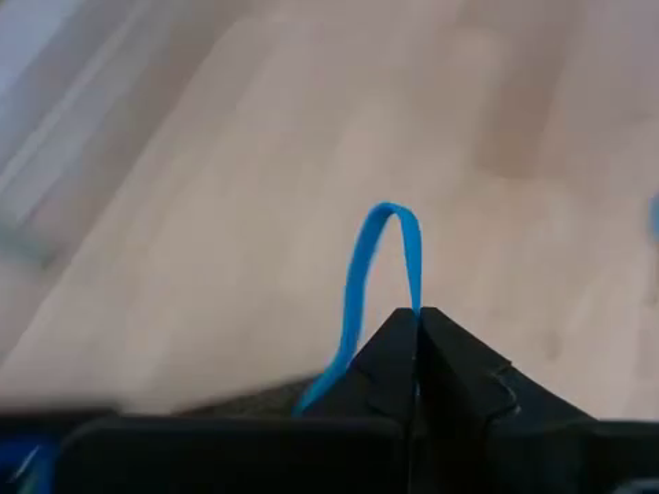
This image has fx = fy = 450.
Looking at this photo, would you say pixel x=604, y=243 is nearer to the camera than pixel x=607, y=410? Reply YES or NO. NO
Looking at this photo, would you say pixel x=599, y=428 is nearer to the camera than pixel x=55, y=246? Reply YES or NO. YES
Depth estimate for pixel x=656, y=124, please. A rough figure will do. 32 cm
